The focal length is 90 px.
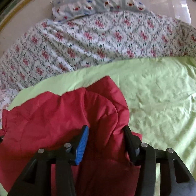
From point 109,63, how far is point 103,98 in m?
0.331

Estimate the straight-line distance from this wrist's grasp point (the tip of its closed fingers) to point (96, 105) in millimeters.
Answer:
38

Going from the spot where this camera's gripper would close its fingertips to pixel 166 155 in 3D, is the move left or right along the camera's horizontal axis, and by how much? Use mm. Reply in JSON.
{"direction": "right", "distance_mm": 48}

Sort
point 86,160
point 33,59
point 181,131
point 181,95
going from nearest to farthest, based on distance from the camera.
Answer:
point 86,160 → point 181,131 → point 181,95 → point 33,59

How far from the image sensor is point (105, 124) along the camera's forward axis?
11.0 centimetres

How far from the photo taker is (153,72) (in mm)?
314

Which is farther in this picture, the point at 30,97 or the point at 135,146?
the point at 30,97

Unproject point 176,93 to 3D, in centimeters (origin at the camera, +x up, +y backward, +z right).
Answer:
(1.9, -20.9, 24.2)

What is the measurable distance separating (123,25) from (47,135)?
0.516 m

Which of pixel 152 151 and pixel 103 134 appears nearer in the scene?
pixel 152 151

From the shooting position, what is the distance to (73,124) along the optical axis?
127 mm

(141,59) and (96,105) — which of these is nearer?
(96,105)

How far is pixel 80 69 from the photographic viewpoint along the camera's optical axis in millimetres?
440

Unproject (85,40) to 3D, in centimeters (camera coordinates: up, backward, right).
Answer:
(26.0, -36.4, -6.2)

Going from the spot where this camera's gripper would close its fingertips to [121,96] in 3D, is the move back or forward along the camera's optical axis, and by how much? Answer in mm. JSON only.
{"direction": "forward", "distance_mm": 23}

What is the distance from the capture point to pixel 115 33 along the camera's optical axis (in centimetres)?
36.8

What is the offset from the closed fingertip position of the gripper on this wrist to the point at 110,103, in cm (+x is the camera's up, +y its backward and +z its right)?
(3.6, -1.1, 0.8)

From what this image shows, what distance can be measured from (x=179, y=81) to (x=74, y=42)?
0.482 meters

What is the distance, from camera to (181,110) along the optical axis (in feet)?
0.535

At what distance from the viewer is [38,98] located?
0.173m

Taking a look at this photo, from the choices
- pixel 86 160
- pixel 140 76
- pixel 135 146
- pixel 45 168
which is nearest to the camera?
pixel 45 168

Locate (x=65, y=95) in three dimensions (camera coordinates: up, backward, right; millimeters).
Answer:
(5, -172, -64)

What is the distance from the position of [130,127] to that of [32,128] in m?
0.195

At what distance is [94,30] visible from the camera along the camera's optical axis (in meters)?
0.354

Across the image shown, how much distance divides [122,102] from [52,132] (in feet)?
0.374

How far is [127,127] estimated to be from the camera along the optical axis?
0.103 metres

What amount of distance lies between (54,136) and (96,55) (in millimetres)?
399
